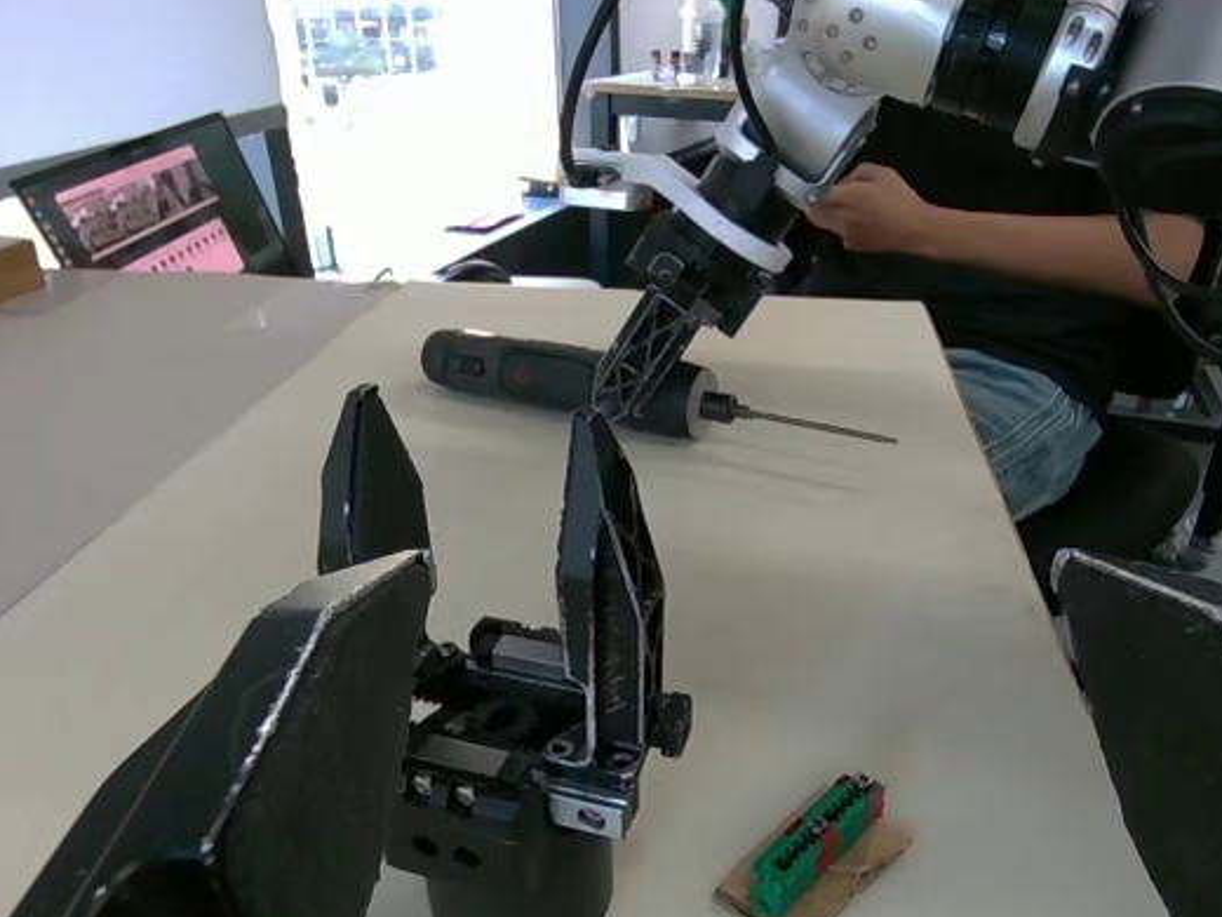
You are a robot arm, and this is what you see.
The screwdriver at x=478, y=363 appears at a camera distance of 49 cm.
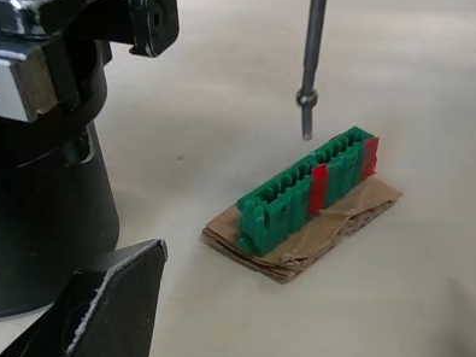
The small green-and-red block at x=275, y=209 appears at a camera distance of 12 cm.
